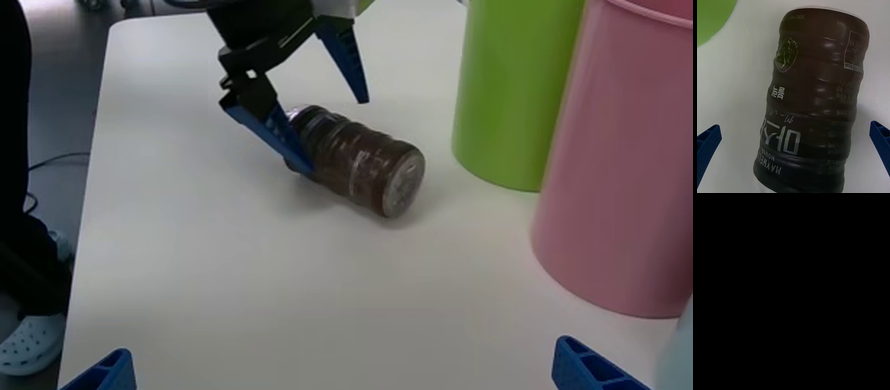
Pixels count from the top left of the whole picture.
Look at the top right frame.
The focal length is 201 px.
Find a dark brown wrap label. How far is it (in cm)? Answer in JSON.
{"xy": [814, 116], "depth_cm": 12.4}
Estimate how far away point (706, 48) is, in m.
0.216
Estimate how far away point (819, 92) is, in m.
0.124
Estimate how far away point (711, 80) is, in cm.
21.0
